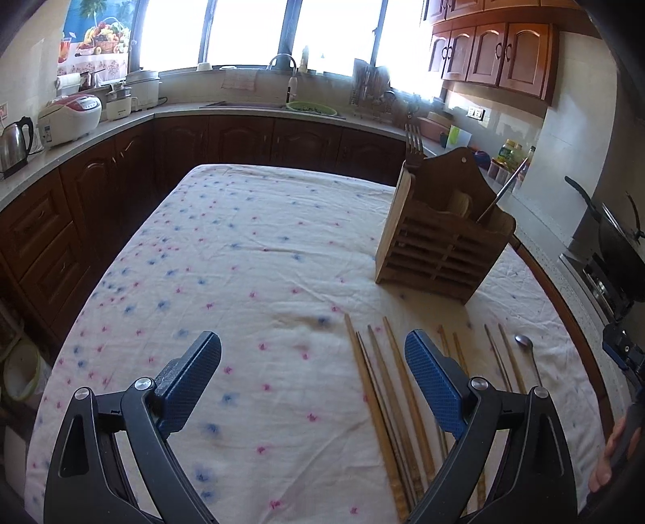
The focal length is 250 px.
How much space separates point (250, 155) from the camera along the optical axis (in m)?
1.224

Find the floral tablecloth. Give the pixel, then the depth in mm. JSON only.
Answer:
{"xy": [242, 250], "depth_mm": 309}

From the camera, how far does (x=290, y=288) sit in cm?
27.3

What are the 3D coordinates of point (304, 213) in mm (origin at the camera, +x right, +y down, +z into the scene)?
(-9, -84, 403)

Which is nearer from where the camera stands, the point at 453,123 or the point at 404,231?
the point at 404,231

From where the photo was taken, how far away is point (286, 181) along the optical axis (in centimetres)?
49.1

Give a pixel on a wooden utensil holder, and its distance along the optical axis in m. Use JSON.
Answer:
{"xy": [440, 246], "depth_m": 0.255}

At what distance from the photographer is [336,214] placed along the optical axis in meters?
0.418

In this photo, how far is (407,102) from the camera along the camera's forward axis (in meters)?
1.329

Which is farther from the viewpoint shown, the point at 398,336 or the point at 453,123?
the point at 453,123

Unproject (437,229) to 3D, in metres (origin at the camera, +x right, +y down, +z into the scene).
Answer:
(0.138, -0.039, 0.243)

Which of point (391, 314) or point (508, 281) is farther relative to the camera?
point (508, 281)

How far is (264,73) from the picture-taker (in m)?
1.317

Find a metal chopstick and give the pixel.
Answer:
[510, 179]

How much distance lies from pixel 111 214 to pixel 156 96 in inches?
39.37

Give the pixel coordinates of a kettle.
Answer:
(14,141)

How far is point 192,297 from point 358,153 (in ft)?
4.039

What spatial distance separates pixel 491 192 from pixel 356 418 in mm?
309

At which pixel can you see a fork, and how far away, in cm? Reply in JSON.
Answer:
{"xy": [414, 145], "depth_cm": 25.4}

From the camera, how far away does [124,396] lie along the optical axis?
0.057 metres

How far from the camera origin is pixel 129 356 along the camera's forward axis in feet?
0.564

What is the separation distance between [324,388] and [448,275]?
0.203 metres
